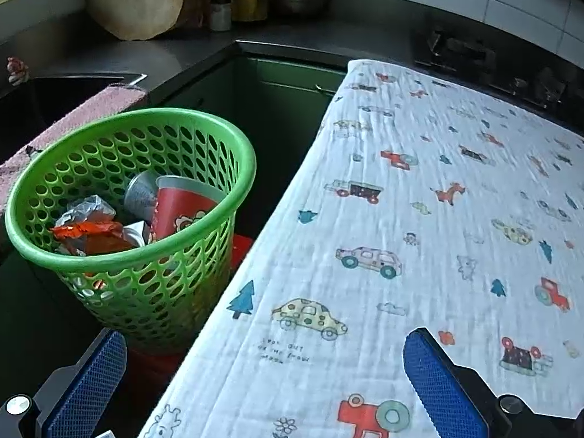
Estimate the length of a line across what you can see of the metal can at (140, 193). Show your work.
Physical size ≈ 6.2 cm
Opposite edges: (135, 217), (147, 170)
Size in pixels = sqrt((147 - 135)^2 + (217 - 170)^2) = 49 px
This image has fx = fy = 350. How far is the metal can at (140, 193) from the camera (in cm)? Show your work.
Depth = focal length * physical size / size in pixels = 350 * 6.2 / 49 = 44.3 cm
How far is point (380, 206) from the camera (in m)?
0.313
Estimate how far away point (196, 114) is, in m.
0.407
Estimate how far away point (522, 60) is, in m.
0.887
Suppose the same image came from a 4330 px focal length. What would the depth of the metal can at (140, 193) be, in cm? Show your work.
Depth = focal length * physical size / size in pixels = 4330 * 6.2 / 49 = 547.9 cm
